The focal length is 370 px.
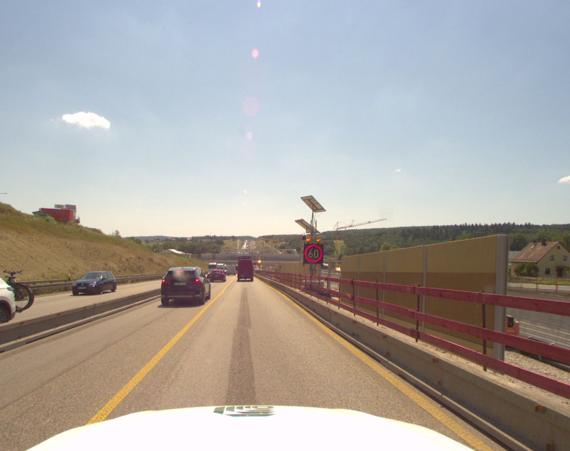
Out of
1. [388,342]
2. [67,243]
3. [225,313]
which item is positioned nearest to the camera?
[388,342]

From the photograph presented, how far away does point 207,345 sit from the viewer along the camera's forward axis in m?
6.91

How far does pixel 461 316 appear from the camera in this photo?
14772 millimetres

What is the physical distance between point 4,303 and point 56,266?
30.2 metres

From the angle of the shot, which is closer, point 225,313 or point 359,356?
point 359,356

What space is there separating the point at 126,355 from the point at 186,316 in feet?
17.7

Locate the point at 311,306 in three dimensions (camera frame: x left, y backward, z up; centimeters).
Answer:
(-87, -1248, -270)

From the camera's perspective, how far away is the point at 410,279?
763 inches

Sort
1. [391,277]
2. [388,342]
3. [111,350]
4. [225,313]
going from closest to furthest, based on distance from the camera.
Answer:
[388,342] < [111,350] < [225,313] < [391,277]

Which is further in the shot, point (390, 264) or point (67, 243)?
point (67, 243)

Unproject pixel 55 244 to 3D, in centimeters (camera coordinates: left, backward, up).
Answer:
(2718, -4052, -211)

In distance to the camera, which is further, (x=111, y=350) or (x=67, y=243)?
(x=67, y=243)

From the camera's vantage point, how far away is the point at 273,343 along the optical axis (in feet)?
23.9

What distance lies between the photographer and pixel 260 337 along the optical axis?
310 inches

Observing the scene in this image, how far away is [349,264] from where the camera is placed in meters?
30.3

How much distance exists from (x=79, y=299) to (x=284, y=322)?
44.7 ft

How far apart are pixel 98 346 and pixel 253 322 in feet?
14.3

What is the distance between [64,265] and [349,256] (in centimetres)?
2847

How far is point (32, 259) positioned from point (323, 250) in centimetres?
2630

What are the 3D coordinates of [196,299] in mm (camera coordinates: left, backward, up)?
(3690, -14641, -3016)

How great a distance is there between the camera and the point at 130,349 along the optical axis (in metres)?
6.47

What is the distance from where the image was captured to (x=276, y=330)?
343 inches

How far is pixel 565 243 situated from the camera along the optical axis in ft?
281
